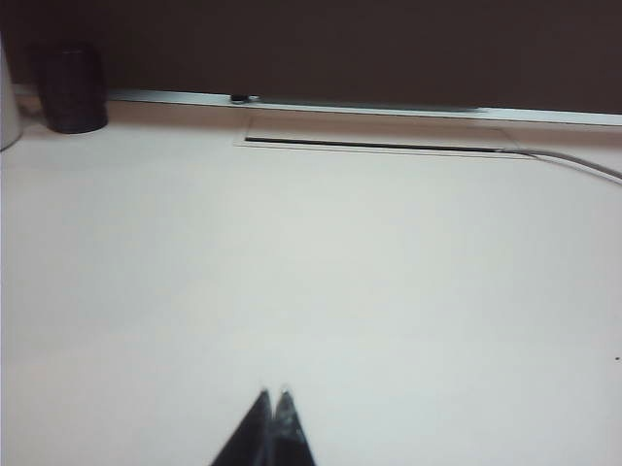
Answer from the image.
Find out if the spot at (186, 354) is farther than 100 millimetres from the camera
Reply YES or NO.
YES
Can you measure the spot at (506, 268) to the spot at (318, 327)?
approximately 179 millimetres
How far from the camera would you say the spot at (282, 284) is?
approximately 345 millimetres
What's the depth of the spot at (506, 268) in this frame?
approximately 378 millimetres
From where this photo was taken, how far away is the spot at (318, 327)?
approximately 308 millimetres
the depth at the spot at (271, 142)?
approximately 595 millimetres
